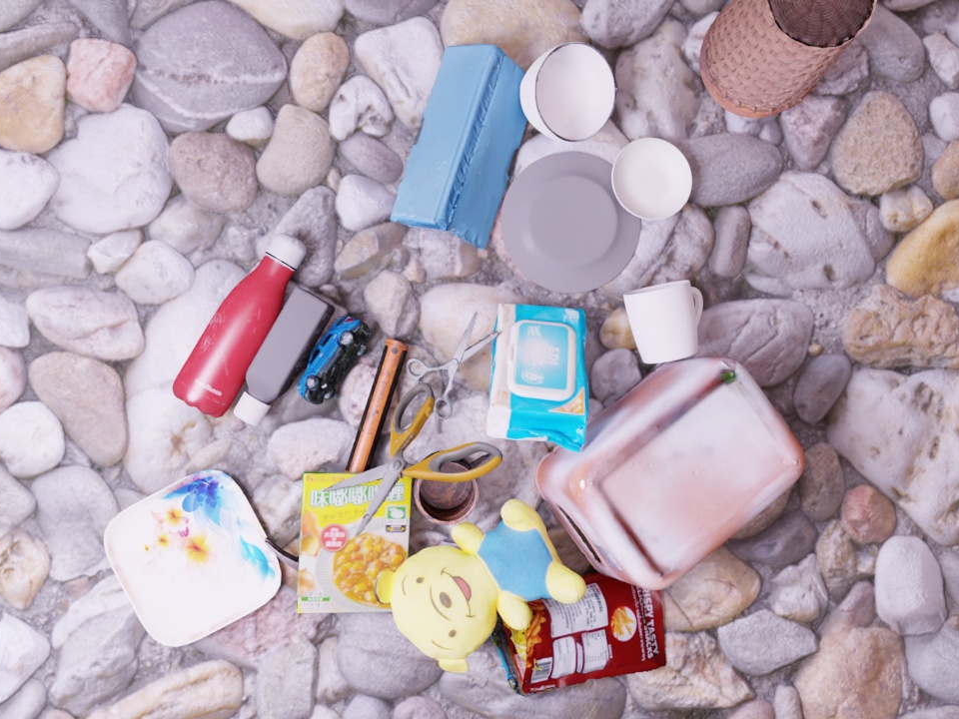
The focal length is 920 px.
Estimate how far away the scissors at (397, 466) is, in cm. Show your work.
Opposite edges: (326, 490), (501, 453)
Actual size across the view ≈ 20.6 cm
Size in pixels = √((501 − 326)² + (490 − 453)²) = 179 px
Depth = focal length × actual size ÷ size in pixels = 920 × 20.6 ÷ 179 = 105.9 cm
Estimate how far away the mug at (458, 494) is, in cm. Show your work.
Opposite edges: (417, 509), (491, 458)
Actual size across the view ≈ 10.9 cm
Size in pixels = √((491 − 417)² + (509 − 458)²) = 90 px
Depth = focal length × actual size ÷ size in pixels = 920 × 10.9 ÷ 90 = 111.4 cm
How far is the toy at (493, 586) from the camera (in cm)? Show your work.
Opposite edges: (397, 629), (549, 534)
Actual size across the view ≈ 20.8 cm
Size in pixels = √((549 − 397)² + (629 − 534)²) = 179 px
Depth = focal length × actual size ÷ size in pixels = 920 × 20.8 ÷ 179 = 106.9 cm
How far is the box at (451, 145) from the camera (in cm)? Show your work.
Opposite edges: (494, 45), (435, 229)
Actual size across the view ≈ 24.2 cm
Size in pixels = √((494 − 435)² + (229 − 45)²) = 193 px
Depth = focal length × actual size ÷ size in pixels = 920 × 24.2 ÷ 193 = 115.4 cm
